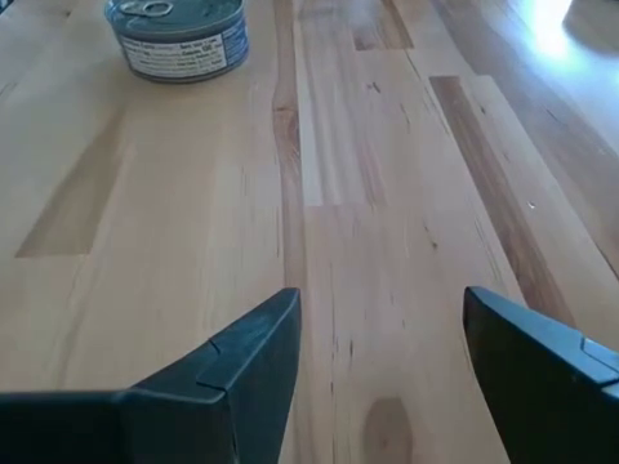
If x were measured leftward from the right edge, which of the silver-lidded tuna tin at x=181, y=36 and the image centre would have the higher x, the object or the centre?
the object

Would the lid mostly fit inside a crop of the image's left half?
yes

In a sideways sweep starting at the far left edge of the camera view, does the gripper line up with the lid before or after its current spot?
before

